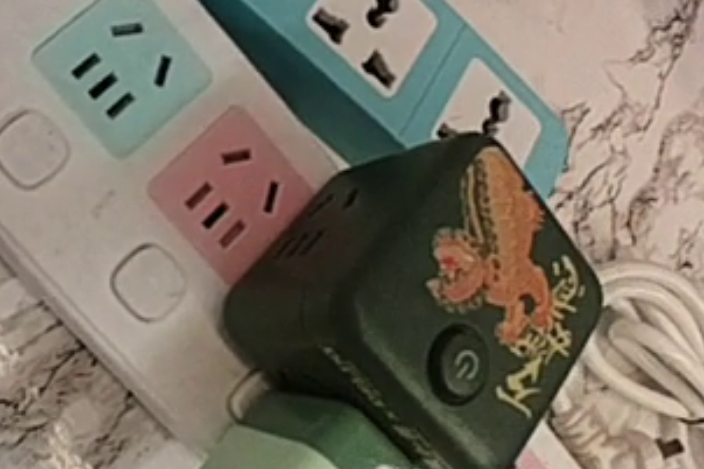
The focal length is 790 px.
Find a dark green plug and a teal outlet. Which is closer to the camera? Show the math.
Dark green plug: at (427, 297), depth ≈ 14.2 cm
Teal outlet: at (117, 64), depth ≈ 18.9 cm
Compare the depths: 14.2 < 18.9
Closer to the camera: dark green plug
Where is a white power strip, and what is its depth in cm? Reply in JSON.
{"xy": [71, 94], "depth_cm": 18.3}
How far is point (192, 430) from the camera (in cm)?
17.9
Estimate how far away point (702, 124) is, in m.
0.326
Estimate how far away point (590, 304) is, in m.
0.160
